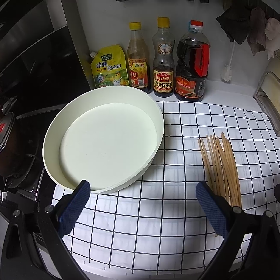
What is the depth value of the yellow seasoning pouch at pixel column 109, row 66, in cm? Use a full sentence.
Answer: The range from the camera to the yellow seasoning pouch at pixel column 109, row 66 is 39.5cm.
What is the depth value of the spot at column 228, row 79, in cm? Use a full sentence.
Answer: The range from the camera to the spot at column 228, row 79 is 37.3cm.
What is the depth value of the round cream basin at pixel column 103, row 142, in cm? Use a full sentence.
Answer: The range from the camera to the round cream basin at pixel column 103, row 142 is 31.2cm.
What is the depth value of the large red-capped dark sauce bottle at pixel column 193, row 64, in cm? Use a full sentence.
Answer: The range from the camera to the large red-capped dark sauce bottle at pixel column 193, row 64 is 29.3cm.
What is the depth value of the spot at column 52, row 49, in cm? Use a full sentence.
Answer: The range from the camera to the spot at column 52, row 49 is 26.6cm.
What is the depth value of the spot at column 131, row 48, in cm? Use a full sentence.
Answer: The range from the camera to the spot at column 131, row 48 is 30.4cm.
